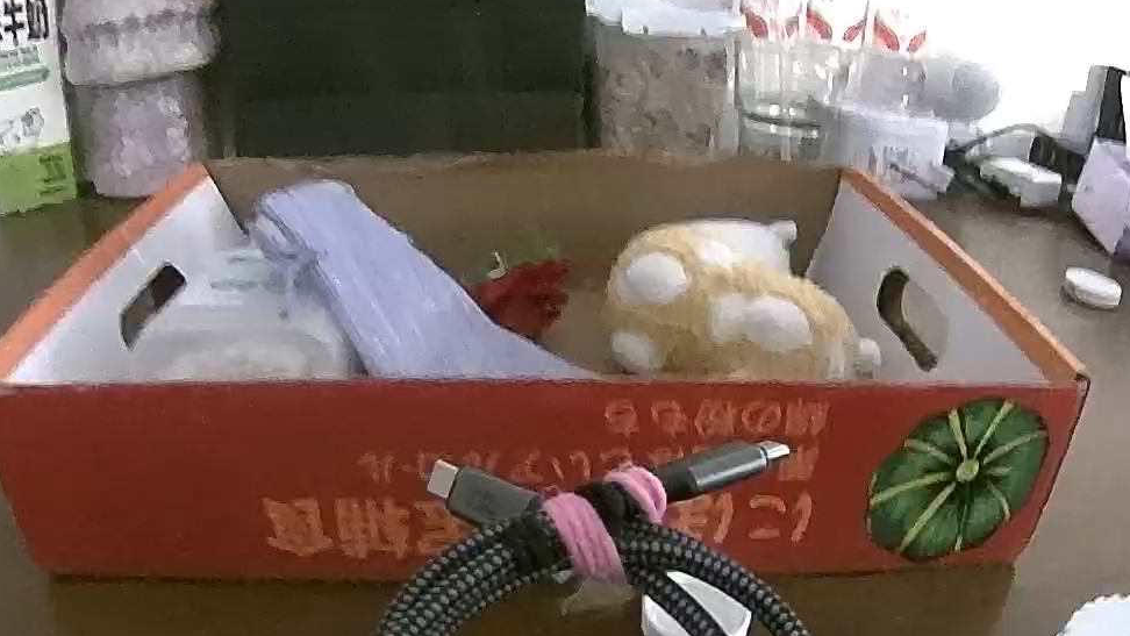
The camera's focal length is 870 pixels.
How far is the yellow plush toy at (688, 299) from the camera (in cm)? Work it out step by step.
True size ≈ 8.9 cm
Endpoints: (607, 299), (836, 299)
Apparent size = 836 - 607 = 229 px
Distance from the camera = focal length · true size / apparent size = 870 · 8.9 / 229 = 33.8 cm
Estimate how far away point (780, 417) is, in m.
0.226
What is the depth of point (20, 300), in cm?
42.4
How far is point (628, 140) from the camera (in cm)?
63.0
